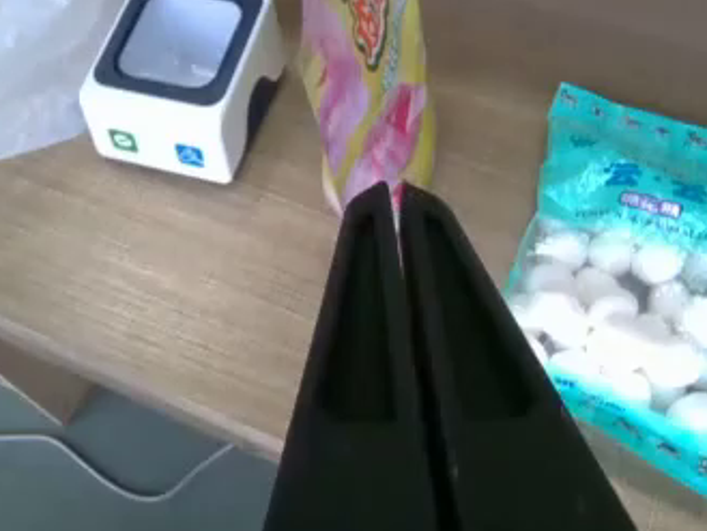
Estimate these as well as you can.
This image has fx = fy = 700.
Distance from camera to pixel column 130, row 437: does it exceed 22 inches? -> yes
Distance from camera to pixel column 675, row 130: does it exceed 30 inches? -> no
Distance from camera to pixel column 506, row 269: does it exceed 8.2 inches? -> yes
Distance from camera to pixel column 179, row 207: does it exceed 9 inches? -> yes
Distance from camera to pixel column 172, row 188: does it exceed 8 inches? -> yes
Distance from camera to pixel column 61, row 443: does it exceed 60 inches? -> no
